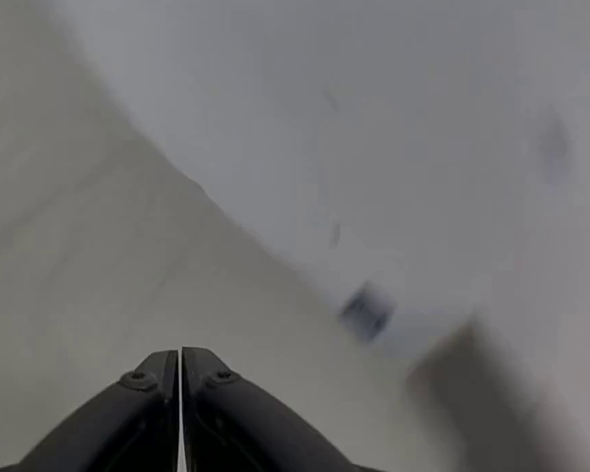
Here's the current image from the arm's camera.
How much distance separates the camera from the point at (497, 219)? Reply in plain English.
In this image, the depth of the point at (497, 219) is roughly 1.30 m.
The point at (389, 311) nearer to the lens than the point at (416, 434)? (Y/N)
N
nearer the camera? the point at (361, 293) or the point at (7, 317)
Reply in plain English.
Of the point at (361, 293) and the point at (7, 317), the camera is closer to the point at (7, 317).
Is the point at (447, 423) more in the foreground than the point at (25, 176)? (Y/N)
N
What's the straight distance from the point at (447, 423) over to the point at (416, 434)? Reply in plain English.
As the crow flies, the point at (447, 423) to the point at (416, 434) is 0.11 m.
